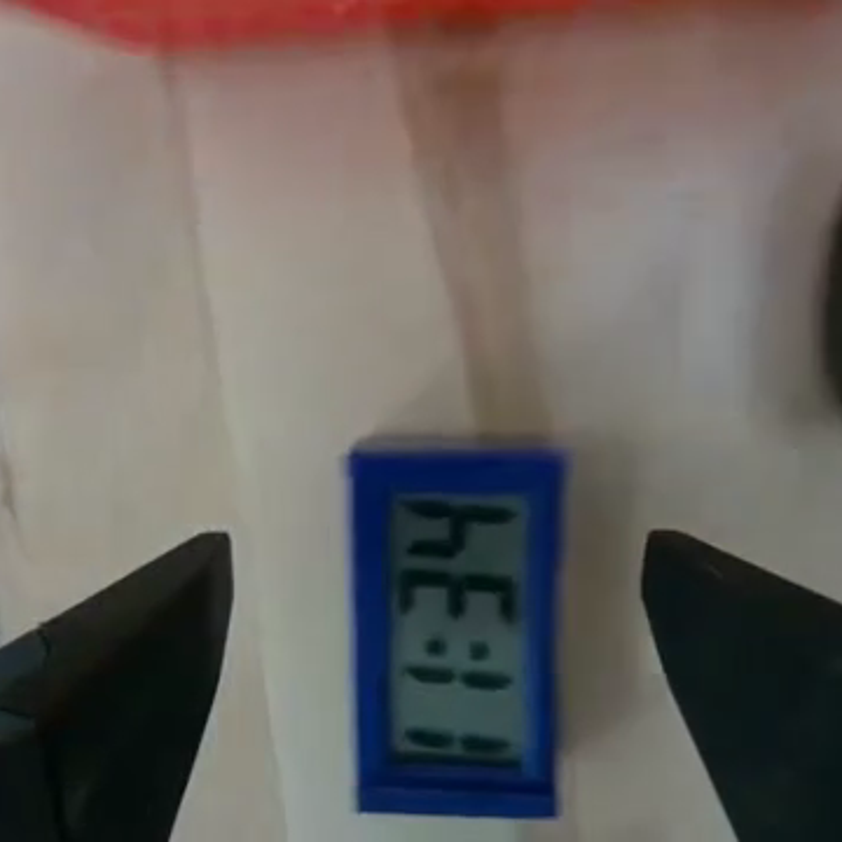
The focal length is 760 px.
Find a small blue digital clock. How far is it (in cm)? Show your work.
Position in the image: (459, 630)
Opposite edges: (354, 629), (555, 629)
Apparent size = 555 - 354 = 201 px
Actual size ≈ 3.3 cm
Depth = focal length × actual size / apparent size = 760 × 3.3 / 201 = 12.5 cm
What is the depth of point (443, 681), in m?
0.126
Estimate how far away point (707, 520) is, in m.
0.128
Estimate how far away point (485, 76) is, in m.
0.122
